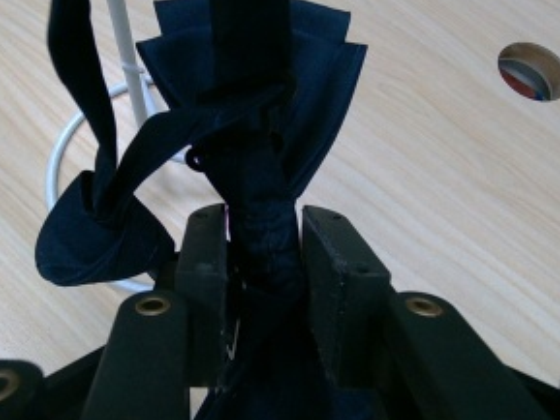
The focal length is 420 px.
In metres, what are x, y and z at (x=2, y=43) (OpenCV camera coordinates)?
(-0.177, -0.107, 0.250)

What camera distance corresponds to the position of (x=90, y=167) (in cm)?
23.0

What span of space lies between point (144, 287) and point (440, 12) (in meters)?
0.28

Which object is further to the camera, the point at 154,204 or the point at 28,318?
the point at 154,204

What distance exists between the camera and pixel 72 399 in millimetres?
60

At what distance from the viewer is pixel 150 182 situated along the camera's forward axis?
0.766 feet

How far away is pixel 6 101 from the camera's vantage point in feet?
0.77

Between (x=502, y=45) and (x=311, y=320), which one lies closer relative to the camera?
(x=311, y=320)

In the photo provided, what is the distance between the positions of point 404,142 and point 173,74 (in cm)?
20.5

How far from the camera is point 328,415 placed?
9.2cm

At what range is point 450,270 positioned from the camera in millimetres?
244

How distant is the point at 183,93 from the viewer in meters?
0.09

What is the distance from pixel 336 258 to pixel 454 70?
263 mm

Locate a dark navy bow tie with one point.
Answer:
(245,99)

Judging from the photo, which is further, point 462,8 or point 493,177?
point 462,8

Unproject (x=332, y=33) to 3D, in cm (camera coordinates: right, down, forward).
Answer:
(1.2, -4.1, 10.0)

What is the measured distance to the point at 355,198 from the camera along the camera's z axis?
0.822 ft
